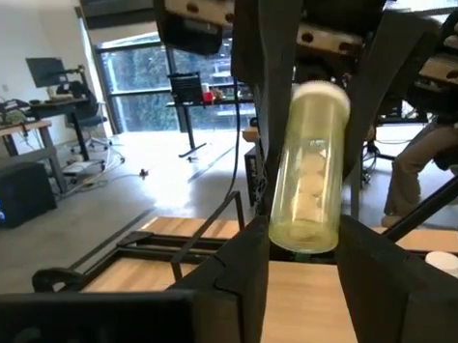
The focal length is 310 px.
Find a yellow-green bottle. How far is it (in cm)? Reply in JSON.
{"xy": [305, 213], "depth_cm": 10.0}
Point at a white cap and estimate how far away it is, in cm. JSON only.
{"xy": [443, 260], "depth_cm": 38.7}
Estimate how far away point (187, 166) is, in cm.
404.2
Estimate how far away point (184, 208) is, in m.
2.878
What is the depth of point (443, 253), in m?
0.399
